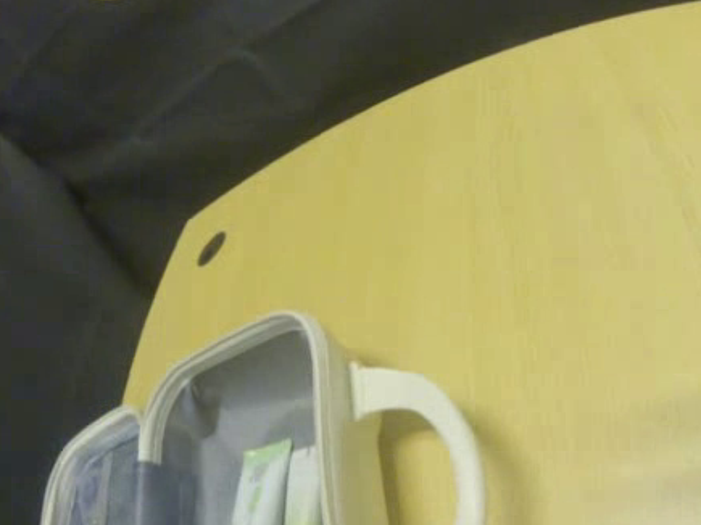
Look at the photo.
[INFO] pixel 624,216 camera range: 29.3 centimetres
[INFO] camera depth of pixel 624,348: 23.4 centimetres
[INFO] pixel 540,216 depth from viewpoint: 34.0 centimetres
[INFO] farther from viewpoint pixel 443,37 vs pixel 218,491: pixel 443,37
[INFO] pixel 466,28 distance to camera: 71.6 centimetres
